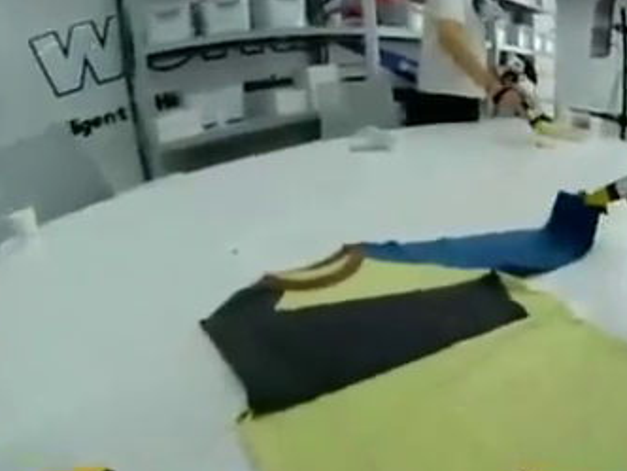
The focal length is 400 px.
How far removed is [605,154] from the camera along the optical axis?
115.2 centimetres

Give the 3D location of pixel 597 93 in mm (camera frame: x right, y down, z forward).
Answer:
(3413, -1906, 3814)

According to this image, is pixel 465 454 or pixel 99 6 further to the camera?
pixel 99 6

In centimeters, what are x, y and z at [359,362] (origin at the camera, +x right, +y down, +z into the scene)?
(4.1, 11.2, 34.5)

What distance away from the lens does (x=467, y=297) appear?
421 mm

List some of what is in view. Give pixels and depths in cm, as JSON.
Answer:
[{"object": "chair", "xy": [14, 190], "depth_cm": 90.7}, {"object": "garment", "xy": [446, 415], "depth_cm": 28.1}]

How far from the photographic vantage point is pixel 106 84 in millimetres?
2241

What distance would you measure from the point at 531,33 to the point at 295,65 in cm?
272.4

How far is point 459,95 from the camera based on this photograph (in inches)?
62.14

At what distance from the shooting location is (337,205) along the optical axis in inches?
28.88

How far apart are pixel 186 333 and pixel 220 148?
243.6 cm

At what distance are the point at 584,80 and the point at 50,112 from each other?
5449 mm

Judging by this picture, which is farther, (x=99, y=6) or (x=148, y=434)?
(x=99, y=6)

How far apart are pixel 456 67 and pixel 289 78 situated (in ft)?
5.594

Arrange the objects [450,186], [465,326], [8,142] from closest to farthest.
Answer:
[465,326], [450,186], [8,142]

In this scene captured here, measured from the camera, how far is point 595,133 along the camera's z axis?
1525 mm

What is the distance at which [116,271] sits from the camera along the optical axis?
0.579m

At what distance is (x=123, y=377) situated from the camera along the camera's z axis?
0.353m
